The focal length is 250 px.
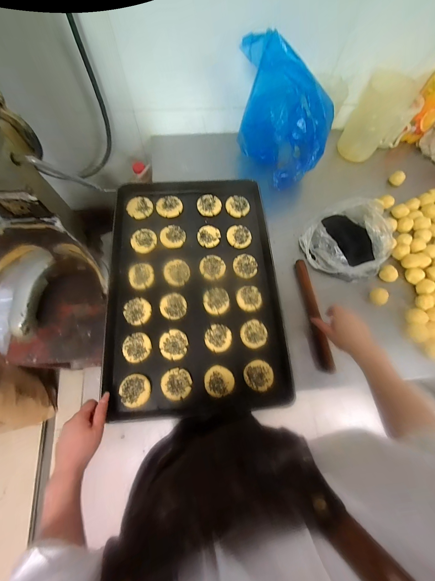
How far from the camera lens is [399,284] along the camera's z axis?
2.076 feet

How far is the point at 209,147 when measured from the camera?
79.8cm

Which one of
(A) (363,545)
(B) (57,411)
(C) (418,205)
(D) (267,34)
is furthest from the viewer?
(B) (57,411)

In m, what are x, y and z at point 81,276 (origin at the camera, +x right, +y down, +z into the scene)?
(-0.510, -0.054, 0.920)

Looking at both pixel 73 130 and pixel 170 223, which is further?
pixel 73 130

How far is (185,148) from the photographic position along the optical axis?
793 millimetres

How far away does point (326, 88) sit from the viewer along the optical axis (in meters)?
0.691

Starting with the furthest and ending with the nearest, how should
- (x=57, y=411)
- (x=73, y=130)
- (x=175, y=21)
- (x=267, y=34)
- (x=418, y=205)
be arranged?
1. (x=57, y=411)
2. (x=73, y=130)
3. (x=418, y=205)
4. (x=175, y=21)
5. (x=267, y=34)

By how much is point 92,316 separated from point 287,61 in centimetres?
96.8

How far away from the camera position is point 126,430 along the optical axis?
1.155 metres

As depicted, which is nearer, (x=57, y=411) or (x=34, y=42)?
(x=34, y=42)

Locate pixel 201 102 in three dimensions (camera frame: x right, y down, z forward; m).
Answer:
(-0.051, -0.589, 0.769)

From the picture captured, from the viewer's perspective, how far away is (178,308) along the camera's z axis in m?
0.573

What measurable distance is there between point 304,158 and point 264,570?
794 mm

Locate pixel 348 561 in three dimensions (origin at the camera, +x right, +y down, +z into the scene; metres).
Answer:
(0.096, 0.198, 0.180)

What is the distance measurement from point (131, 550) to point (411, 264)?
2.699 ft

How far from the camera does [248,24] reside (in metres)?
0.627

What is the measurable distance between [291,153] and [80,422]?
2.558 ft

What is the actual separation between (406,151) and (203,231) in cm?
79.7

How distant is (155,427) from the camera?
1.218 m

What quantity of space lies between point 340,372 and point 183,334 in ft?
1.187

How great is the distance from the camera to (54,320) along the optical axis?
0.912 metres

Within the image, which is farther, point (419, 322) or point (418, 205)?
point (418, 205)
